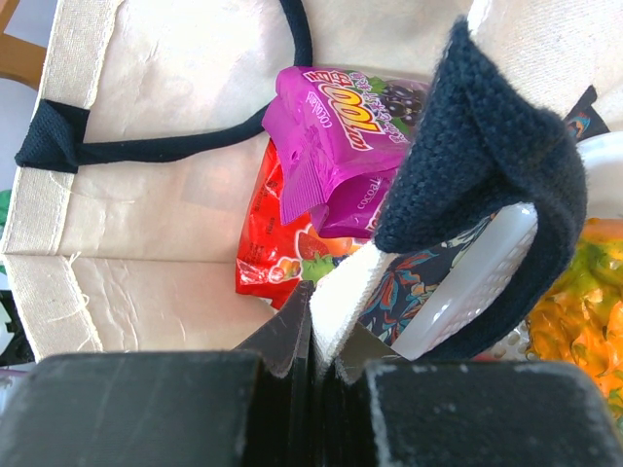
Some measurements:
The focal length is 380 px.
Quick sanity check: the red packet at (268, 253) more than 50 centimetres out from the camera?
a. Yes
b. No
b

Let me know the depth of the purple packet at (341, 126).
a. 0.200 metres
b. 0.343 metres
a

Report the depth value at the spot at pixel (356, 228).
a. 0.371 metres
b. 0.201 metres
b

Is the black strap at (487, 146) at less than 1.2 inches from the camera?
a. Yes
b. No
b

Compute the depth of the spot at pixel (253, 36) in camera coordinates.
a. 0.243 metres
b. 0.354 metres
a

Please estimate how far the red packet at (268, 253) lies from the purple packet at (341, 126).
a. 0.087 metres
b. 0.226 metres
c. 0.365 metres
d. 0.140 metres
d

